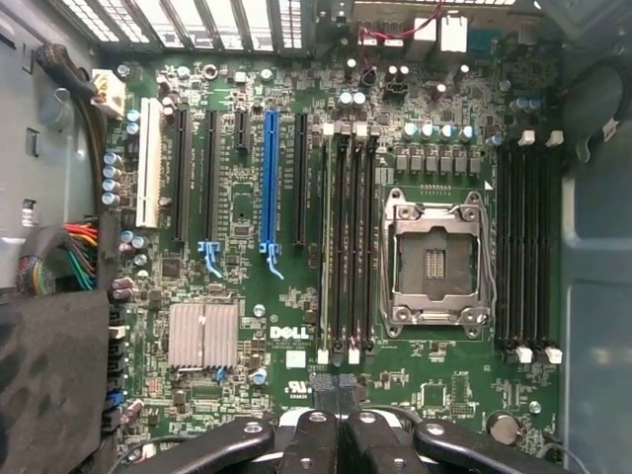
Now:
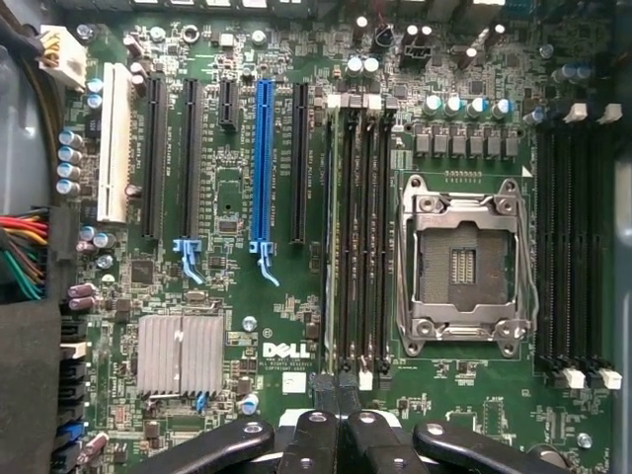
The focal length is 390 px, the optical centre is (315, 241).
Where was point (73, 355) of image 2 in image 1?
[116, 336]
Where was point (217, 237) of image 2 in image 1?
[233, 239]
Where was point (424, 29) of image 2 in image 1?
[402, 68]
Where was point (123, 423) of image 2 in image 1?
[156, 392]
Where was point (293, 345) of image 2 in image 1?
[295, 328]
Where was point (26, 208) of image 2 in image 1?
[80, 217]
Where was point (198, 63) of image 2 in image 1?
[217, 96]
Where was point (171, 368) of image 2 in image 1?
[195, 347]
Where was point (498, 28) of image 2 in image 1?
[463, 68]
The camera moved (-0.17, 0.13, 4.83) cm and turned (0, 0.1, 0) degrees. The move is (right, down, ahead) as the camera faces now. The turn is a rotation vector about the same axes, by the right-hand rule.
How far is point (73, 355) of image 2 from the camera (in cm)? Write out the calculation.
In image 1: (116, 336)
Lens distortion: small
With the camera's turn undone = (116, 336) rotated by (0, -0.1, 0) degrees = (115, 336)
Shift in x = 115 - 73 = 42 px
Pixels from centre = 115 - 315 = -200 px
Depth = (focal length * move right - pixels from centre * move ahead) / shift = (390 * (-0.17) - (-200) * 4.83) / 42 = (-66.3 - (-966)) / 42 = 899.7 / 42 = 21.4 cm
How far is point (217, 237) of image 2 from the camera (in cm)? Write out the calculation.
In image 1: (233, 239)
Lens distortion: small
With the camera's turn undone = (233, 239) rotated by (0, -0.1, 0) degrees = (232, 239)
Shift in x = 232 - 217 = 15 px
Pixels from centre = 232 - 315 = -83 px
Depth = (focal length * move right - pixels from centre * move ahead) / shift = (390 * (-0.17) - (-83) * 4.83) / 15 = (-66.3 - (-400.89)) / 15 = 334.59 / 15 = 22.3 cm
